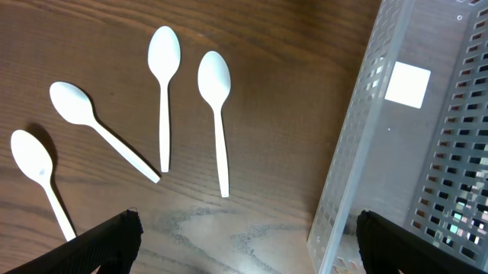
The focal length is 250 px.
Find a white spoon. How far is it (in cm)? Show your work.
Location: (163, 54)
Opposite edges: (164, 27), (164, 172)
Span in pixels = 172 - 27 = 145 px
True span ≈ 16.8 cm
Depth = focal length * true span / span in pixels = 250 * 16.8 / 145 = 29.0 cm
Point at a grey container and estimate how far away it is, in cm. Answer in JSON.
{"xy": [409, 168], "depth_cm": 28.6}
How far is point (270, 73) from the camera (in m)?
0.286
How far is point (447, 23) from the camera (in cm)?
28.3
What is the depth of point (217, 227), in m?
0.290
